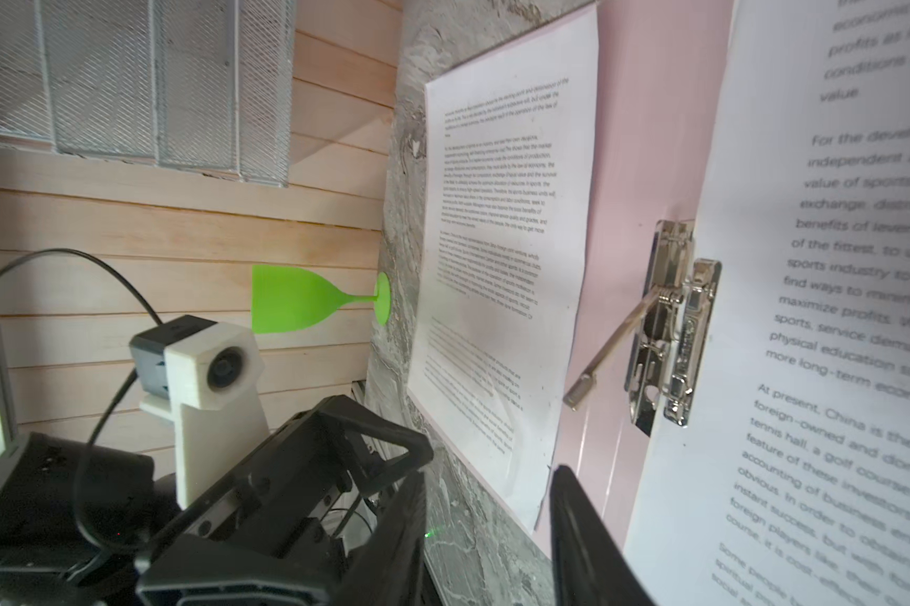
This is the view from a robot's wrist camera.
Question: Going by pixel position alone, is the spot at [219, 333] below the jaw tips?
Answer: no

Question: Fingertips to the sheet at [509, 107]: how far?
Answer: 25.0 cm

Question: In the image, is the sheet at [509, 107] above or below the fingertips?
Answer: above

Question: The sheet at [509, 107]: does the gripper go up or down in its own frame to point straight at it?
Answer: up

